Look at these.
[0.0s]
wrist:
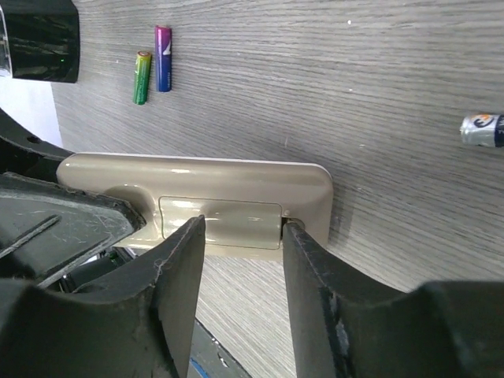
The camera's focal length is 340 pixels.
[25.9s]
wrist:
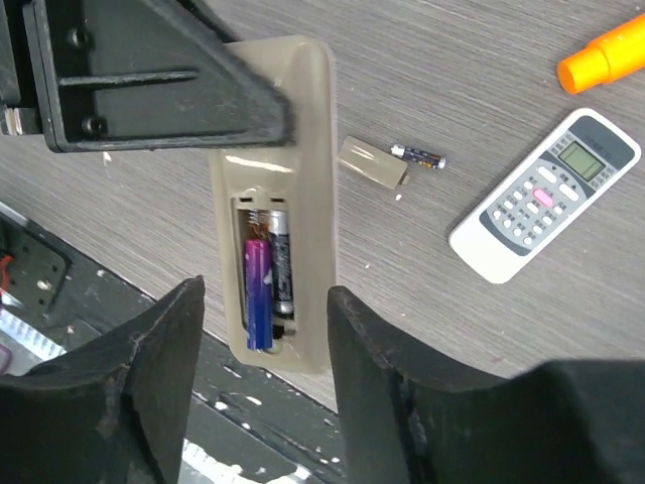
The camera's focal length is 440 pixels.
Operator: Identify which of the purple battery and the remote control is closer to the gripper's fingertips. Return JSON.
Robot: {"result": "purple battery"}
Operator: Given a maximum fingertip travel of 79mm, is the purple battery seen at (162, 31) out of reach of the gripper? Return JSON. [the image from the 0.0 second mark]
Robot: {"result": true}
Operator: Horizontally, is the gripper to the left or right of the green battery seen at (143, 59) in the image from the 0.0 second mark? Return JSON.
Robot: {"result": "right"}
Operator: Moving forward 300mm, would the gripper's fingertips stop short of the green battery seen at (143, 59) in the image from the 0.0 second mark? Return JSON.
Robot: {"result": false}
